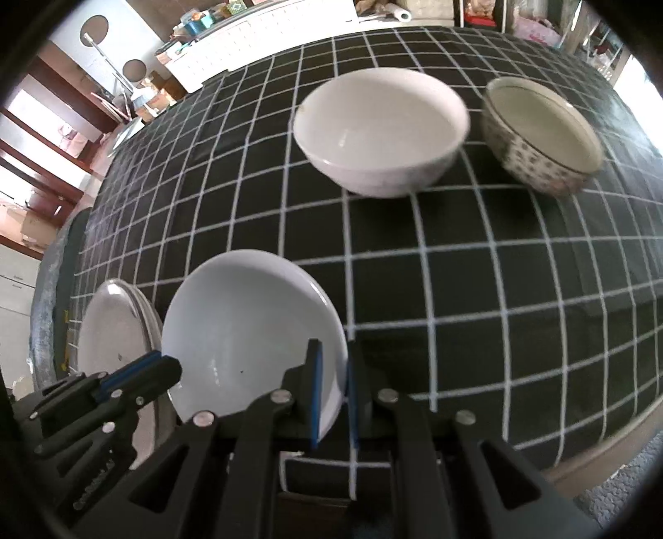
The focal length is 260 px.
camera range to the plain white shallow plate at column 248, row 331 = 15 cm
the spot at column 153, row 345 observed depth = 16 cm
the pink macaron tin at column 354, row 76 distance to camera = not in this picture
